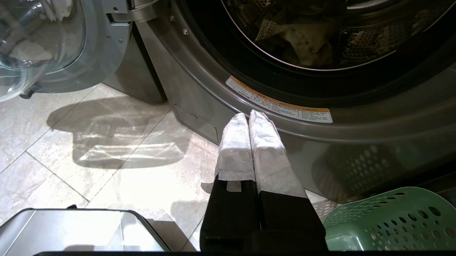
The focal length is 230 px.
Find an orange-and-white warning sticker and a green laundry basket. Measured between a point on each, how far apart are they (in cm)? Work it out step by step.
Orange-and-white warning sticker: at (279, 104), depth ≈ 49.4 cm
Green laundry basket: at (391, 220), depth ≈ 54.5 cm
Difference across the image ≈ 38.8 cm
Depth difference = 54.5 - 49.4 = 5.1 cm
Straight-line distance = √(difference across the image² + depth difference²) = √(38.8² + 5.1²) = 39.1 cm
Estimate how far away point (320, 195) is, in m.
0.712
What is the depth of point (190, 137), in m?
0.822
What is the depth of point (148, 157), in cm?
78.9
